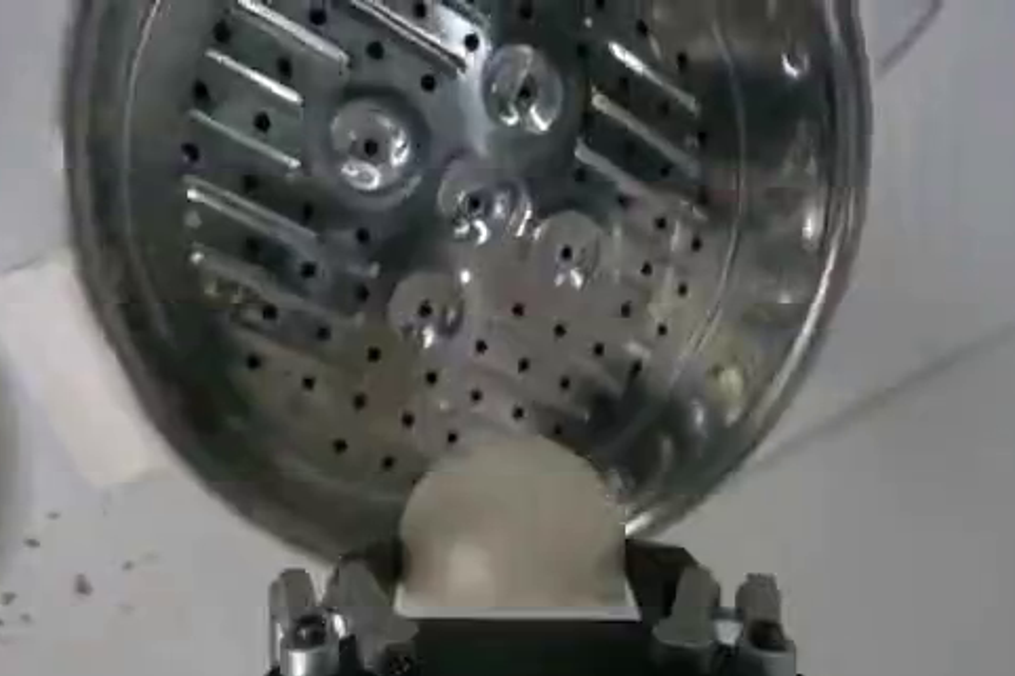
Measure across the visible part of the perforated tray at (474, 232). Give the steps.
Physical size: about 29.3 cm
Opposite edges: (81, 280), (845, 280)
Size in pixels = 845 - 81 = 764 px
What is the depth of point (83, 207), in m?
0.216
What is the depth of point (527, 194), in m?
0.320
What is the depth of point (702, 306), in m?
0.338
